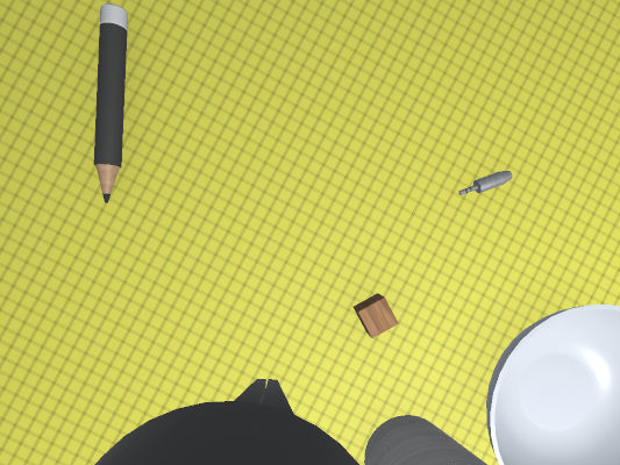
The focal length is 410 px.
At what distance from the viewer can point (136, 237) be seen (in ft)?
0.953

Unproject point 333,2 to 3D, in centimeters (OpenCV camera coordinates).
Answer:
(1.7, -16.7, 30.2)

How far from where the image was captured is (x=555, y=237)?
31.1 centimetres

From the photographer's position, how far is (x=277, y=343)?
29.6cm

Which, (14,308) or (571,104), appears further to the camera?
(571,104)

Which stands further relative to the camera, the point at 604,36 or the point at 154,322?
the point at 604,36

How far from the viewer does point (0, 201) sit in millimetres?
285

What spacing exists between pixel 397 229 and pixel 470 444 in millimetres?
168

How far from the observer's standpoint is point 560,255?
12.23 inches

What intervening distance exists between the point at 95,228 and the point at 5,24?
0.154m

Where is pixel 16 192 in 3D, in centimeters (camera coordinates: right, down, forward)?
(-20.3, -2.8, 28.5)

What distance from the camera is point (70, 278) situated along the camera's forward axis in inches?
11.30

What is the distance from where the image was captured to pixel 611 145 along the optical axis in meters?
0.314

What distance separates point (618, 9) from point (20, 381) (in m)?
0.513

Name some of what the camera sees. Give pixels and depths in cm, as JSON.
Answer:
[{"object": "plug", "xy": [489, 181], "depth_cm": 29.7}, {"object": "bowl", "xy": [589, 413], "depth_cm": 30.6}, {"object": "cube", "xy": [376, 315], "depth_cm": 28.0}, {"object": "marker", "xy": [111, 95], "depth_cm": 27.4}, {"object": "cup", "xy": [427, 457], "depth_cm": 22.6}]

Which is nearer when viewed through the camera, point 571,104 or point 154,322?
point 154,322

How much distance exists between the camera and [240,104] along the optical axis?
0.972 ft

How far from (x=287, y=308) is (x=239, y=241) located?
0.060m
